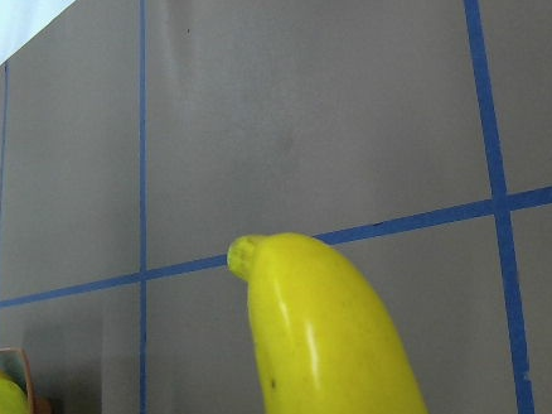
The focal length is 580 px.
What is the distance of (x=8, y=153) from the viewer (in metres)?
0.945

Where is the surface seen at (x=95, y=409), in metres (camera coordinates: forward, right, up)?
(0.668, -0.204, -0.229)

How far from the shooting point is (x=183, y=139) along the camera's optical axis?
60.7 centimetres

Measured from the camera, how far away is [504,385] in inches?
13.38

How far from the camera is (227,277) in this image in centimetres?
53.3

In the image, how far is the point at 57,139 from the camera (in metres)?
0.822

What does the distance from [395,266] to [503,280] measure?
8.0cm

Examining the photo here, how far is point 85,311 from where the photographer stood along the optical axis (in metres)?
0.711

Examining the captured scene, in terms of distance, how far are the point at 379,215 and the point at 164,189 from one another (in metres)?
0.279

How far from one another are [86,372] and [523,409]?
52.0 centimetres

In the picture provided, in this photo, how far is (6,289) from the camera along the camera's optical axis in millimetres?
888

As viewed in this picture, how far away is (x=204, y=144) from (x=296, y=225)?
153 millimetres

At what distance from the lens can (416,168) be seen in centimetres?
40.3

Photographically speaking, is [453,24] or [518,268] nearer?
[518,268]

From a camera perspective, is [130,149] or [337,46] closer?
[337,46]

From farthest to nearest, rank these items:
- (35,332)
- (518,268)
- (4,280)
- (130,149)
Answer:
1. (4,280)
2. (35,332)
3. (130,149)
4. (518,268)

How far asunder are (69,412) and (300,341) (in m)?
0.656

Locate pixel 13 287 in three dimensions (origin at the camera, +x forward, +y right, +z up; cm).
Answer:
(87.1, -38.2, -11.7)

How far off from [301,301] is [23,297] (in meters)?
0.788

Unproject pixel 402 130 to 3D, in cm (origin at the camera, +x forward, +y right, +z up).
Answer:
(41.5, 9.1, 5.5)

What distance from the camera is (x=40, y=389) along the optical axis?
2.525 feet

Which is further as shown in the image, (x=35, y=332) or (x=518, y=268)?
(x=35, y=332)

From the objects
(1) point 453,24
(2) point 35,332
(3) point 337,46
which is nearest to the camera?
(1) point 453,24
